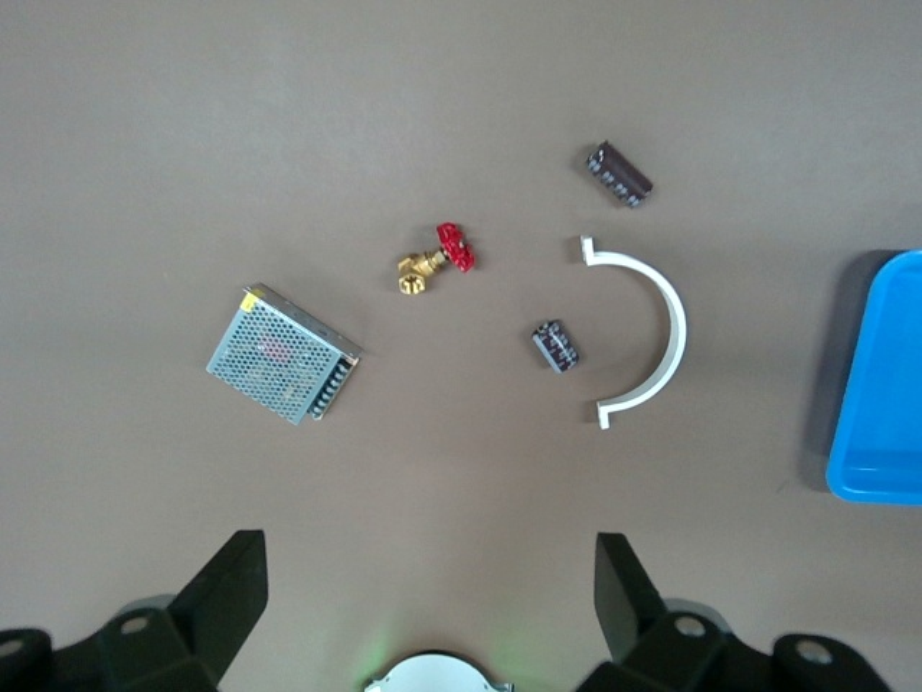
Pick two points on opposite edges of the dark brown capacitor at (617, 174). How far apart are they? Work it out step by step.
Real span ≈ 6.4 cm
Edge pixels: (593, 152), (643, 199)
Span in the image = √((643 − 593)² + (199 − 152)²) = 69 px
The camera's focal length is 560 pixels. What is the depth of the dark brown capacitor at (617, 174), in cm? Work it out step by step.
Depth = focal length × real span ÷ span in the image = 560 × 6.4 ÷ 69 = 51.9 cm
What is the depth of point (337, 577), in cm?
68.4
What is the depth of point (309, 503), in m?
0.656
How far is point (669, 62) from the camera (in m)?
0.503
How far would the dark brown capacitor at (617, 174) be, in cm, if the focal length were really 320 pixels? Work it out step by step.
Depth = focal length × real span ÷ span in the image = 320 × 6.4 ÷ 69 = 29.7 cm
